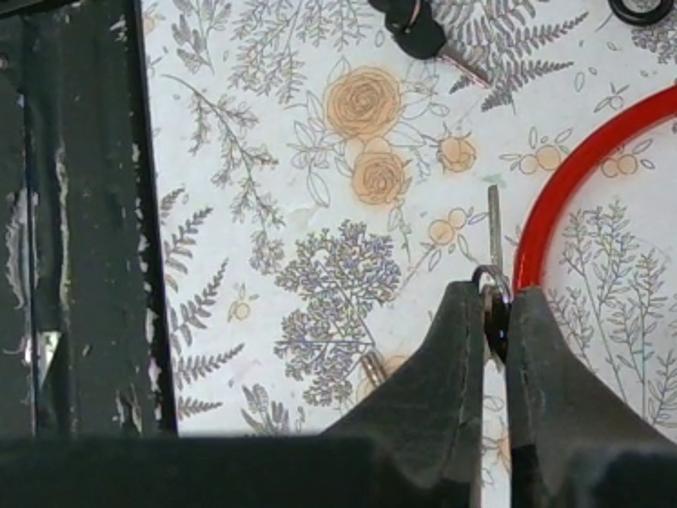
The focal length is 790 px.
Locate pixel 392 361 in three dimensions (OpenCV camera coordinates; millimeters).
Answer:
(26, 48, 359)

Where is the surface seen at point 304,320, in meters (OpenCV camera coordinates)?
(-0.014, 0.030, 0.379)

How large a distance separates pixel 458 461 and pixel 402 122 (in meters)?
0.325

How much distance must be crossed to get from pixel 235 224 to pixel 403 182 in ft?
0.285

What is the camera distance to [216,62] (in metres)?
0.431

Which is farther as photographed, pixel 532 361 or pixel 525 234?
pixel 525 234

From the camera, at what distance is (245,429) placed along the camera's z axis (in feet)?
1.236

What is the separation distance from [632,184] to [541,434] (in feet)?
0.943

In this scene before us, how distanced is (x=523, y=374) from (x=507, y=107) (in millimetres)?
290

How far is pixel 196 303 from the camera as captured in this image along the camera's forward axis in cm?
40.0

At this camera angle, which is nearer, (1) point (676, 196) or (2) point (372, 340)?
(1) point (676, 196)

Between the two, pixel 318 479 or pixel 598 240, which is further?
pixel 598 240

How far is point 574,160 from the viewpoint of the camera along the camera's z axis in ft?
1.119

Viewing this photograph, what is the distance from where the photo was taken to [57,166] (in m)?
0.448

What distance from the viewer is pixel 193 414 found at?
0.388 m

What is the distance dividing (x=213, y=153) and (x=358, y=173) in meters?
0.079

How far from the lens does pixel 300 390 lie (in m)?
0.372

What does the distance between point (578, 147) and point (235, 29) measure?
19.8 cm

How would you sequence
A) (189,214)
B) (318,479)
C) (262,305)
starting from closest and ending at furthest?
(318,479)
(262,305)
(189,214)

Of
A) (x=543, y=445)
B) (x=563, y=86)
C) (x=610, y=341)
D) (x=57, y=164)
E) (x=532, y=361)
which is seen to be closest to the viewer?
(x=543, y=445)

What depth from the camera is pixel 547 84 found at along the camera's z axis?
363 millimetres

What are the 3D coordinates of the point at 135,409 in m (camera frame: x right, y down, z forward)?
(-0.091, 0.072, 0.398)

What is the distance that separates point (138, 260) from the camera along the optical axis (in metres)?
0.417
